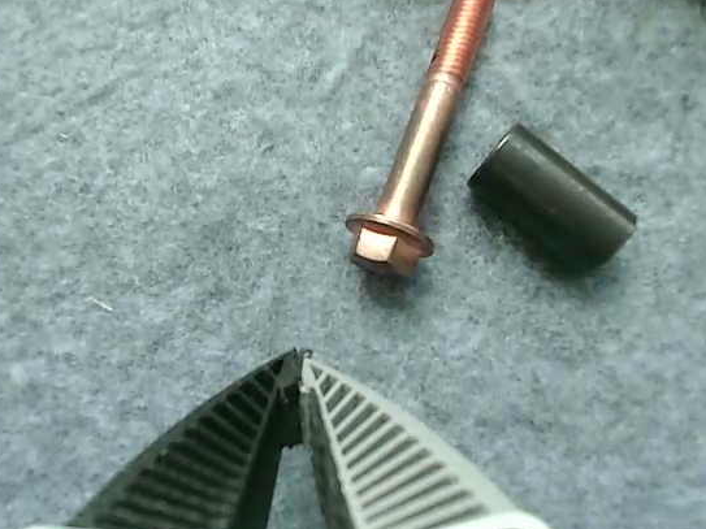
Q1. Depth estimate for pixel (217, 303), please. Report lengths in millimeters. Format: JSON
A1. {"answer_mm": 139}

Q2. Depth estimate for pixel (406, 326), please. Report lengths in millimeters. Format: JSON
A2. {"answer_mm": 139}

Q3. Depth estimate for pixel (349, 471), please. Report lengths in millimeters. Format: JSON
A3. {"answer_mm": 90}

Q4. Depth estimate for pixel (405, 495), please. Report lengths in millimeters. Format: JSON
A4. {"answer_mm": 85}

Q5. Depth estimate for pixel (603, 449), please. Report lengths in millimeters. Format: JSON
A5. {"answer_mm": 137}

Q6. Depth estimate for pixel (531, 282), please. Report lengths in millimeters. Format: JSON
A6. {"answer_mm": 141}

